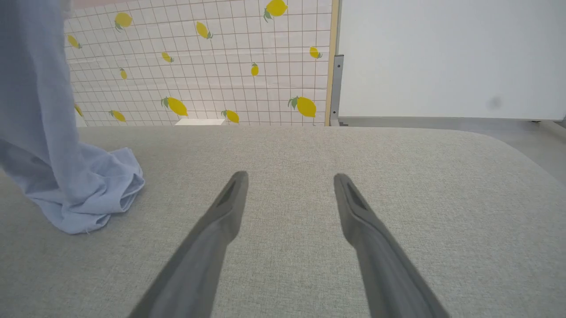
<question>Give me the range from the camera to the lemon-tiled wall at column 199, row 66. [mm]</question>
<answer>The camera is 874 millimeters from the lemon-tiled wall at column 199, row 66.</answer>
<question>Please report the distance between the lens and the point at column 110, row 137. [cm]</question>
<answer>43.3 centimeters or so.</answer>
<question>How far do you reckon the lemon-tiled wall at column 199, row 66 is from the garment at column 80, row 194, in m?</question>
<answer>Around 0.777 meters, point to point.</answer>
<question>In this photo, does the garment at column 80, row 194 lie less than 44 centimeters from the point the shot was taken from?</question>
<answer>Yes.</answer>
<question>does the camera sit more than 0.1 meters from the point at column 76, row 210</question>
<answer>Yes.</answer>
